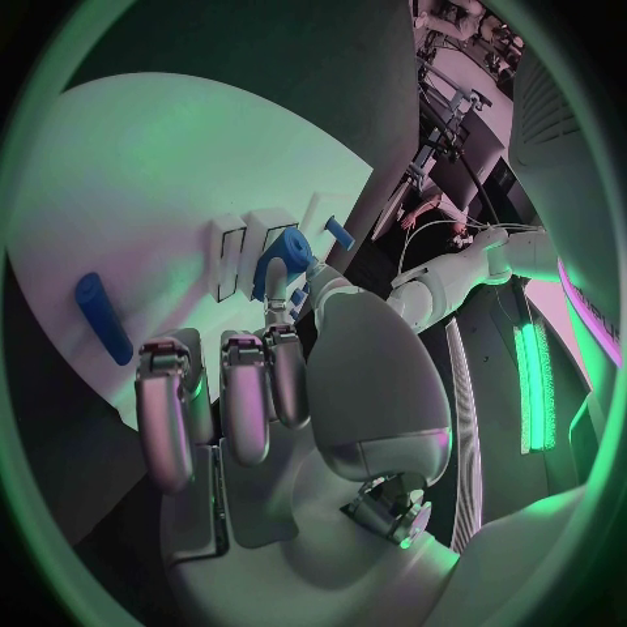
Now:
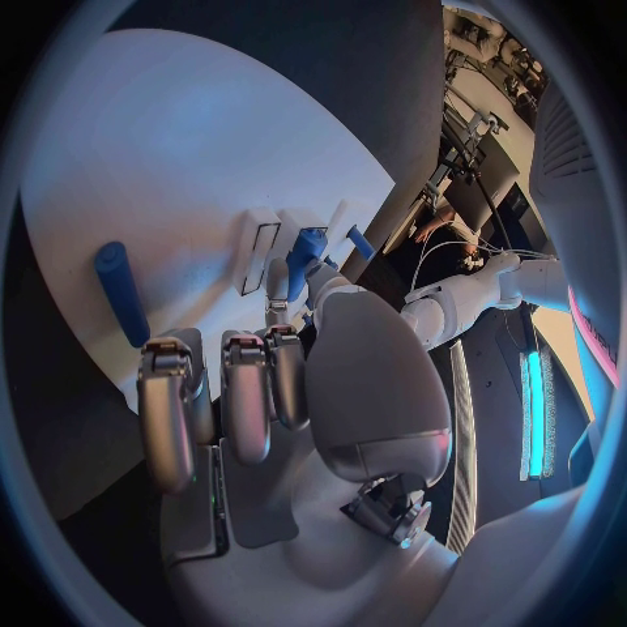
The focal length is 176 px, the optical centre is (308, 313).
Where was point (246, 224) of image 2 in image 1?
[212, 233]
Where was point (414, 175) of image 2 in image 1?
[394, 159]
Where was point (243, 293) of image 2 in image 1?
[219, 299]
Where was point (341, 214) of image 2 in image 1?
[315, 207]
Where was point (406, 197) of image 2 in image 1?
[388, 182]
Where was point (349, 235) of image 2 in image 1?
[327, 227]
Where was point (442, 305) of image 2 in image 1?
[429, 286]
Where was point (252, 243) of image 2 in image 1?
[220, 251]
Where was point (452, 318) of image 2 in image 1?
[441, 298]
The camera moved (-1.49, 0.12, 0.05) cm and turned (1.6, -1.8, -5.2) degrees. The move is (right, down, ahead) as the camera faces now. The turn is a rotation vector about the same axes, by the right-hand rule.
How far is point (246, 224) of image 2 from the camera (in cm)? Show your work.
In image 1: (212, 233)
Lens distortion: too large to triangulate
Estimated depth ≈ 10.1 cm
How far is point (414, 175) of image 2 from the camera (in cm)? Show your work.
In image 1: (394, 159)
Lens distortion: too large to triangulate
Estimated depth ≈ 32.9 cm
